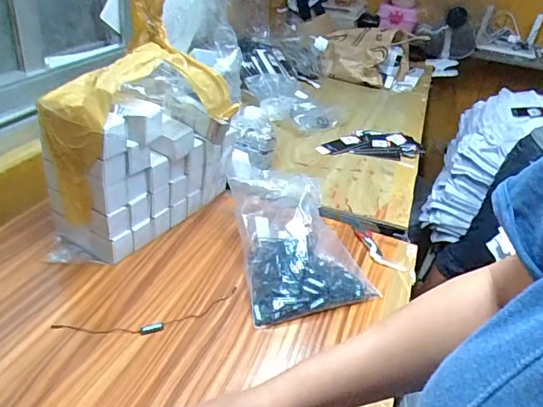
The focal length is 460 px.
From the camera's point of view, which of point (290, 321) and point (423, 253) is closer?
point (290, 321)

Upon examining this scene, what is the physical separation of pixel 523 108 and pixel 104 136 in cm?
173.9

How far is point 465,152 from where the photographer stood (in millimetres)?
1662

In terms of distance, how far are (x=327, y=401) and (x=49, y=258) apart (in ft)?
1.558

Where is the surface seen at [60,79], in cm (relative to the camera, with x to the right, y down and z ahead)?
(-39.3, -23.2, 84.9)

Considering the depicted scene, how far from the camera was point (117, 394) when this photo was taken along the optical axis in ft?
1.617

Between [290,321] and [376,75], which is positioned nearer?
[290,321]

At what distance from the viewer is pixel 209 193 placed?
805mm

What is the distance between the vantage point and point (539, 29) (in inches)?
79.46

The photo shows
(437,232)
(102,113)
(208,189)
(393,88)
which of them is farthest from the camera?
(437,232)

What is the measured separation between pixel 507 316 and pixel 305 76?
1409mm

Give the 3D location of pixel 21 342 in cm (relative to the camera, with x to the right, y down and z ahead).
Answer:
(-29.2, 16.2, 53.2)

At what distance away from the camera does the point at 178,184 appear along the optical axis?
720 millimetres

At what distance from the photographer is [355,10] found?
1.865 metres

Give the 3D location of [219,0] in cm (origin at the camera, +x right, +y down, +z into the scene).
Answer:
(-13.8, -53.9, 120.9)

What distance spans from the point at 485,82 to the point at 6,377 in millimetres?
2150

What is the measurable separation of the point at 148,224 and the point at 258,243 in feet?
0.559

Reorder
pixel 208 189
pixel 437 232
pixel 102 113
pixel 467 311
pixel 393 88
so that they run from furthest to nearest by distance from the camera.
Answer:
pixel 437 232 > pixel 393 88 > pixel 208 189 > pixel 102 113 > pixel 467 311

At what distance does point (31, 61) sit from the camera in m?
0.815

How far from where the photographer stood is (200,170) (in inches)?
29.53

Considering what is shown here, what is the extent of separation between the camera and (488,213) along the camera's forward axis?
1382 mm

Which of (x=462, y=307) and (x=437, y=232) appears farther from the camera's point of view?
(x=437, y=232)

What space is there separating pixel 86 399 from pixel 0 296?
203 millimetres
